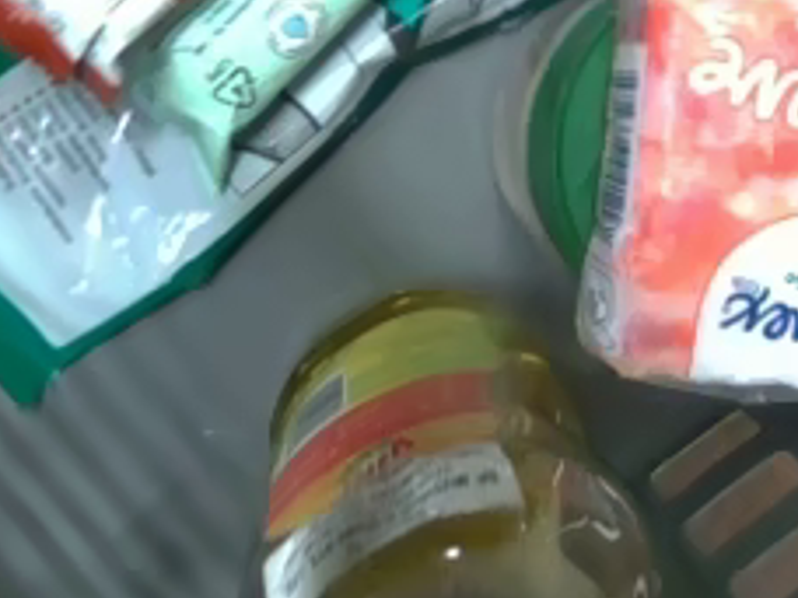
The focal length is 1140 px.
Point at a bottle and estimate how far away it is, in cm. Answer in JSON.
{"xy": [453, 592], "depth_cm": 13.2}
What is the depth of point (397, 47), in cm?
24.5
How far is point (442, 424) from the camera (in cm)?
16.4
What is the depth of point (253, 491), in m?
0.28
